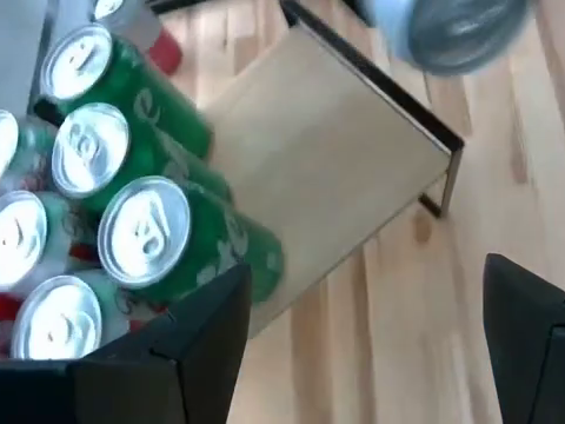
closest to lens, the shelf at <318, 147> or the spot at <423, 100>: The shelf at <318, 147>.
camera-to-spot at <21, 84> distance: 86 inches.
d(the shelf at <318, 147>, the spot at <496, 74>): 11 inches.
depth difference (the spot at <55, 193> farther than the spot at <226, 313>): 6 inches.
